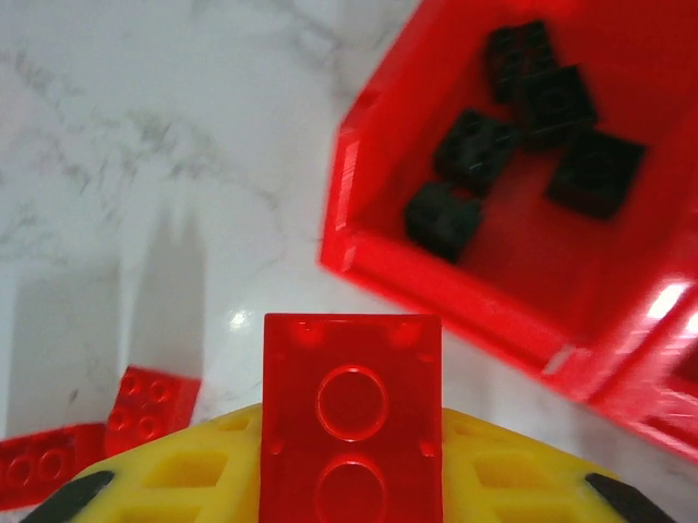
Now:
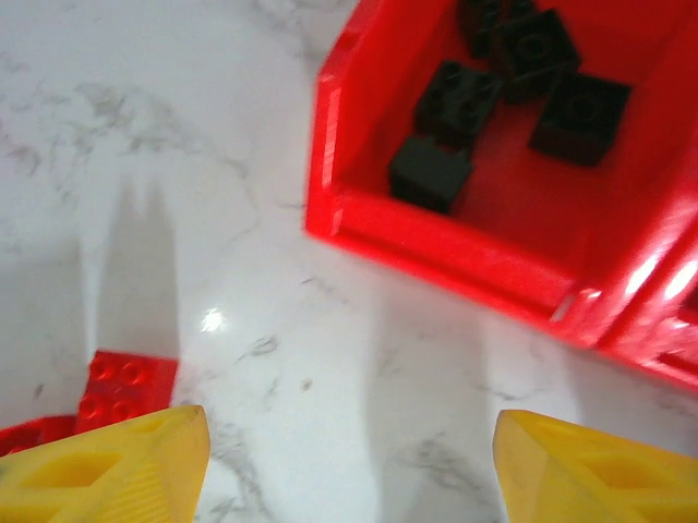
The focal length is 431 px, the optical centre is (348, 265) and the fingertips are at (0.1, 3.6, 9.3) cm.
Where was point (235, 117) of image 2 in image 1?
[268, 149]
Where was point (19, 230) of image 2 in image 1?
[66, 244]
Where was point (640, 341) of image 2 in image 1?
[631, 403]
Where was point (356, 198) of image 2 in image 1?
[367, 240]
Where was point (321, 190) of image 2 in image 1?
[334, 231]
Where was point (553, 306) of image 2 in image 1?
[546, 360]
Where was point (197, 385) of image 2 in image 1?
[216, 405]
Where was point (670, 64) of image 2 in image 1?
[687, 131]
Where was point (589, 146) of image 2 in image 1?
[601, 202]
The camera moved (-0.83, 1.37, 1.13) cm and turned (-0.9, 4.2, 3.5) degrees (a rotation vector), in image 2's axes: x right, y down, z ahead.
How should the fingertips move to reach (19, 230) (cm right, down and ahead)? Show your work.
Same point in image 1: (66, 244)
Lens distortion: small
With the camera's turn undone = (66, 244) rotated by (0.9, -4.2, -3.5) degrees = (17, 255)
Shift in y = 255 − 230 = 25 px
Pixels from centre = 255 − 265 = -10 px
Depth = (focal length × move down − pixels from centre × move ahead) ÷ shift = (431 × 1.37 − (-10) × 1.13) ÷ 25 = (590.47 − (-11.3)) ÷ 25 = 601.77 ÷ 25 = 24.1 cm
Right of the camera ≈ -18.7 cm
Down from the camera ≈ -2.0 cm
From the fingertips = (right, down, depth) − fingertips = (-18.7, -2.0, 24.1) − (0.1, 3.6, 9.3) = (-18.8, -5.6, 14.8) cm
Would closing now pinch that exact spot? no
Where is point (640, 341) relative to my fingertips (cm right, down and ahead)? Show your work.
Same point in image 1: (631, 403)
Lens distortion: small
With the camera's turn undone = (631, 403) rotated by (0.9, -4.2, -3.5) degrees = (594, 374)
Shift in x = 594 − 640 = -46 px
Pixels from centre = 594 − 348 = 246 px
Depth = (focal length × move right − pixels from centre × move ahead) ÷ shift = (431 × (-0.83) − 246 × 1.13) ÷ (-46) = (-357.73 − 277.98) ÷ (-46) = -635.71 ÷ (-46) = 13.8 cm
Right of the camera ≈ 9.5 cm
Down from the camera ≈ 2.5 cm
From the fingertips = (right, down, depth) − fingertips = (9.5, 2.5, 13.8) − (0.1, 3.6, 9.3) = (9.4, -1.1, 4.5) cm
Would closing now pinch that exact spot? no
